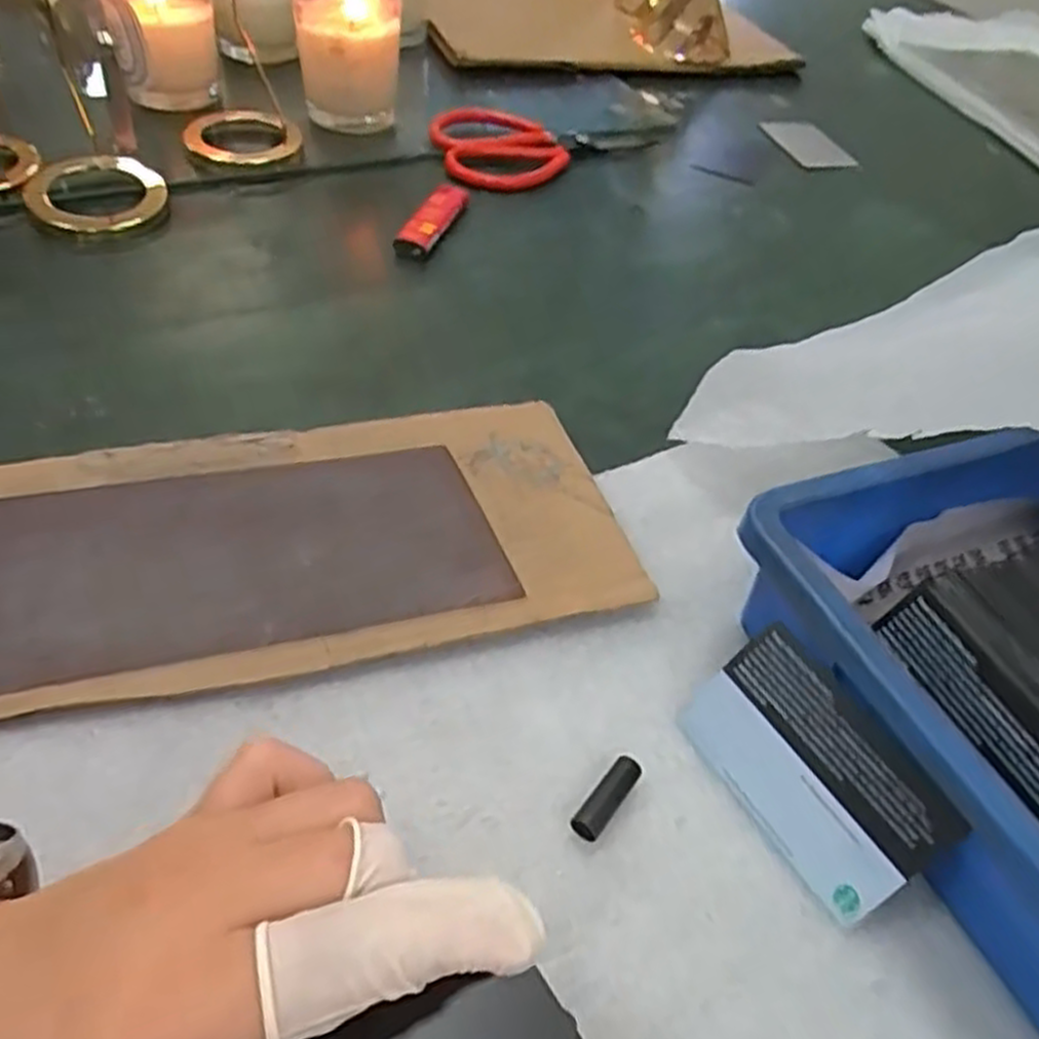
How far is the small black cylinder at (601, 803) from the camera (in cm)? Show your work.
Edges: (635, 760), (578, 835)
True size parallel to the image plane ≈ 3.2 cm
Size in the image = √((635 − 578)² + (835 − 760)²) = 94 px
Focal length ≈ 820 px
Distance = focal length × true size / size in the image = 820 × 3.2 / 94 = 27.9 cm
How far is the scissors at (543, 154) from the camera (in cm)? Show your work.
Edges: (431, 119), (657, 142)
True size parallel to the image plane ≈ 16.9 cm
Size in the image = √((657 − 431)² + (142 − 119)²) = 227 px
Distance = focal length × true size / size in the image = 820 × 16.9 / 227 = 61.0 cm
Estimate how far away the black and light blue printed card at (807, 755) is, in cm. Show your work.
Edges: (725, 665), (907, 881)
True size parallel to the image plane ≈ 9.4 cm
Size in the image = √((907 − 725)² + (881 − 665)²) = 282 px
Distance = focal length × true size / size in the image = 820 × 9.4 / 282 = 27.3 cm
